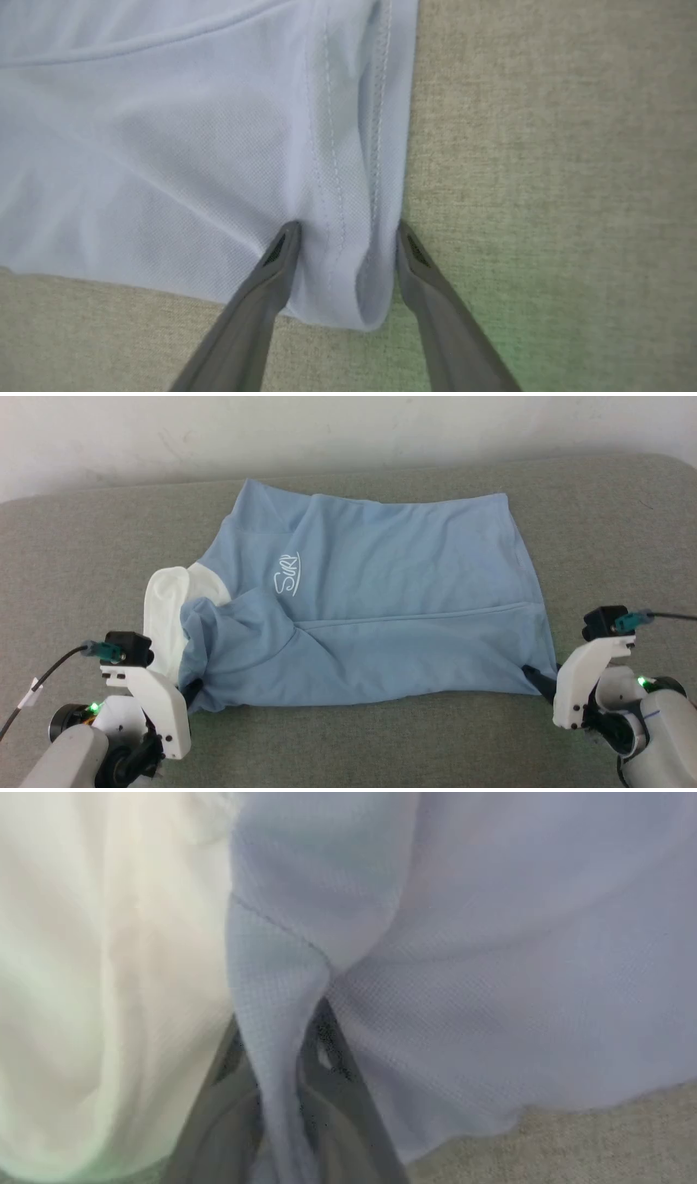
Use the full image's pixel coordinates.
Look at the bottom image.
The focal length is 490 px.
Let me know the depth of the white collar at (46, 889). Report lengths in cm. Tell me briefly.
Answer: 9.4 cm from the camera.
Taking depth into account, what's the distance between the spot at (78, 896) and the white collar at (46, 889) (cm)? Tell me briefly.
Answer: Estimated: 0.7 cm.
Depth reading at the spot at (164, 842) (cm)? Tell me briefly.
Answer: 9.5 cm from the camera.
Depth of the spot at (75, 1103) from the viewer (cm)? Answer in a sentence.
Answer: The depth is 9.5 cm.
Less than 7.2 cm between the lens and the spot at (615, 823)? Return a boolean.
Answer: false
